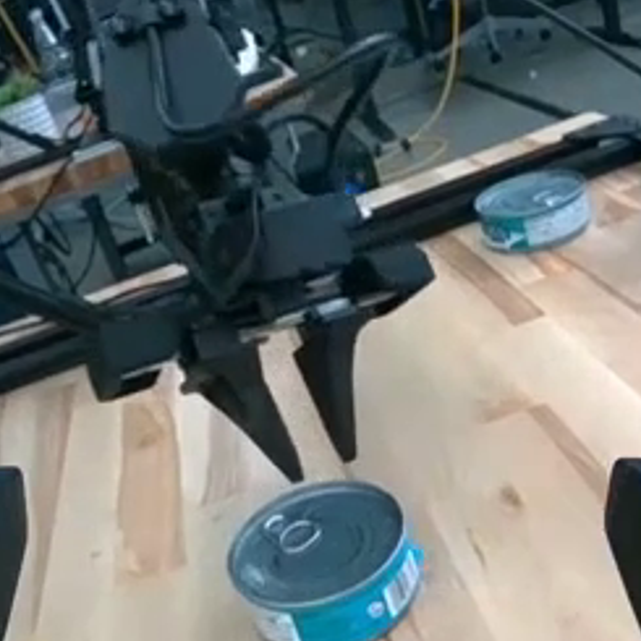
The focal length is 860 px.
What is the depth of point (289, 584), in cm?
37.8
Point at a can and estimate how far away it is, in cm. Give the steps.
Position in the image: (323, 558)
Endpoints: (252, 606), (406, 529)
Size in pixels = √((406 − 252)² + (606 − 529)²) = 172 px
Real size ≈ 7.7 cm
Depth = focal length × real size ÷ size in pixels = 860 × 7.7 ÷ 172 = 38.5 cm
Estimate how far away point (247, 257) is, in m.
0.403
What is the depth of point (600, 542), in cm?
38.3
